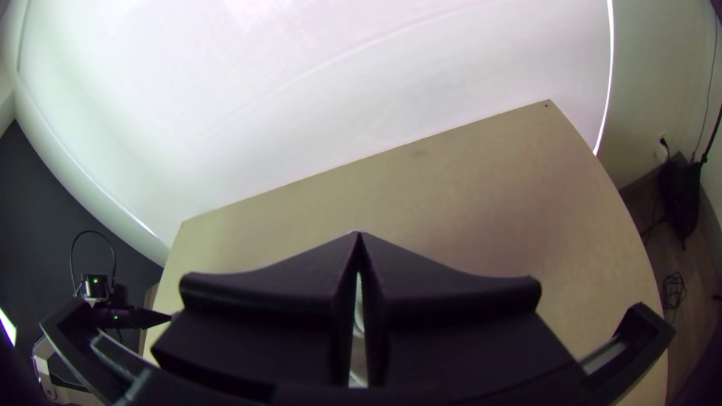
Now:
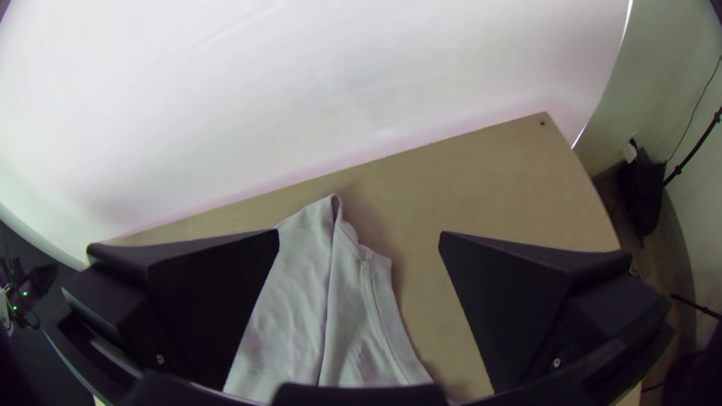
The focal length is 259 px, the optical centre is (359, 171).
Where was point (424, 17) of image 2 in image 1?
[460, 45]
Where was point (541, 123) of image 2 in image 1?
[545, 106]
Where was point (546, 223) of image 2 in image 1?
[547, 158]
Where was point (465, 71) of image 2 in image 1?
[489, 76]
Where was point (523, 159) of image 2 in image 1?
[531, 126]
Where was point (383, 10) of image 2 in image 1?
[438, 43]
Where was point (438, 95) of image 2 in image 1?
[475, 92]
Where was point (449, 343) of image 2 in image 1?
[487, 225]
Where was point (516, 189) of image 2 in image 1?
[526, 141]
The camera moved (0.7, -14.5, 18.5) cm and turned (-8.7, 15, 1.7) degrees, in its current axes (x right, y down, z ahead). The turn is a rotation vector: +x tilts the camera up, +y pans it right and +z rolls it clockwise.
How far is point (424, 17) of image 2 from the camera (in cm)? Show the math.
Match in image 1: (460, 45)
Lens distortion: too large to triangulate
Estimated depth: about 21.7 cm
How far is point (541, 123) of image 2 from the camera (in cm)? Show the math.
Match in image 1: (545, 106)
Lens distortion: too large to triangulate
Estimated depth: about 28.7 cm
